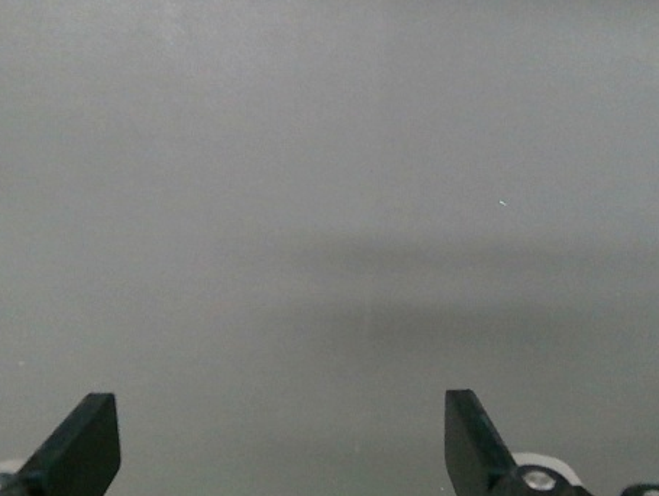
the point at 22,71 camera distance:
21 in
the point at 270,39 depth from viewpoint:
21 in
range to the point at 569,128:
23 in
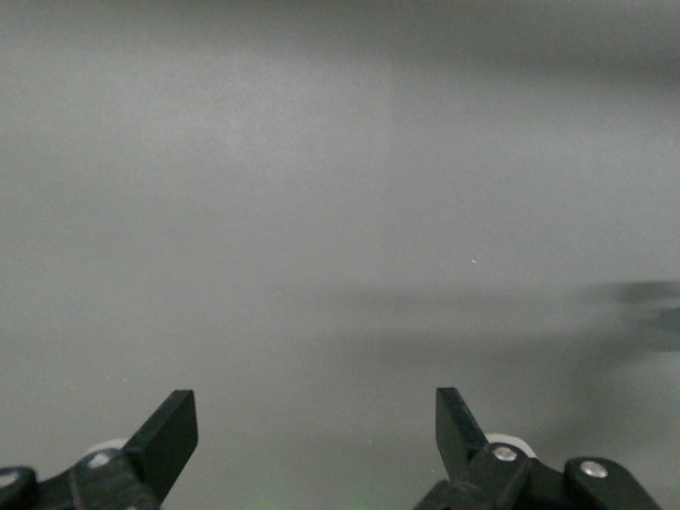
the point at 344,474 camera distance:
26 in
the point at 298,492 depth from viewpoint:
26 in
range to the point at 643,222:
24 in
